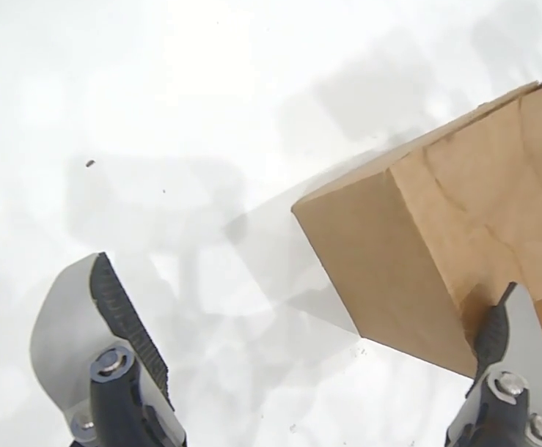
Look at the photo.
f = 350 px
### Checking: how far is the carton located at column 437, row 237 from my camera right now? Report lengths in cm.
10.1 cm

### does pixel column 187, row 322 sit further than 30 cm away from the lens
No

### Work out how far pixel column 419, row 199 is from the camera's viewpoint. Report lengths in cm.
10.1 cm

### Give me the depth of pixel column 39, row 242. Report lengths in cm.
14.4 cm

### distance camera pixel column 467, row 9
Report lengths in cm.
22.3 cm

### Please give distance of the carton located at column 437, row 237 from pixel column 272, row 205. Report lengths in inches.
3.5 in

